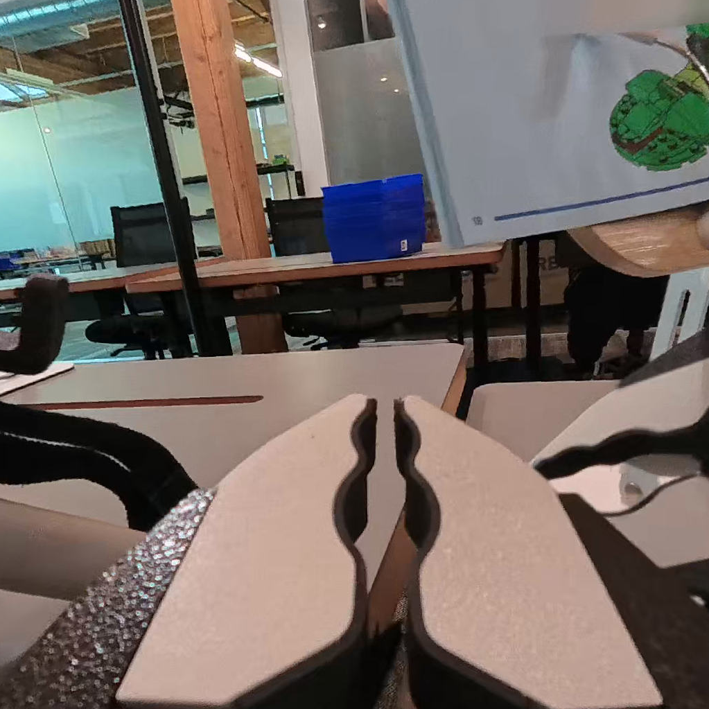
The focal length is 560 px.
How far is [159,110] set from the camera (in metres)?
1.716

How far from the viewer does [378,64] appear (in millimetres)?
3725

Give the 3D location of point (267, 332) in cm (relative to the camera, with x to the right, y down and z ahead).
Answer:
(-42.0, -7.8, 282.8)

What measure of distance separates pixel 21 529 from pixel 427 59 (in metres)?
0.190

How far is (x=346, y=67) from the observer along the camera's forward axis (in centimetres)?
377.1

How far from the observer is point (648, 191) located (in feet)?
0.623

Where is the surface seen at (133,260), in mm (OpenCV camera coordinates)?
(-1165, -459, 3156)

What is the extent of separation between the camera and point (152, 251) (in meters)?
3.135

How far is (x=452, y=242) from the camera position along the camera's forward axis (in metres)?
0.168

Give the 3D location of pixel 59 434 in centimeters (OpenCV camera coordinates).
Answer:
(-10.8, 3.2, 20.9)

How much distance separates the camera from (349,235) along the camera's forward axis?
176.9cm

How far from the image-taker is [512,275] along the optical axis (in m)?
3.946

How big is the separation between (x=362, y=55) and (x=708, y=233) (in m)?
3.932

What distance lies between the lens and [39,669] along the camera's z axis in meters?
0.064
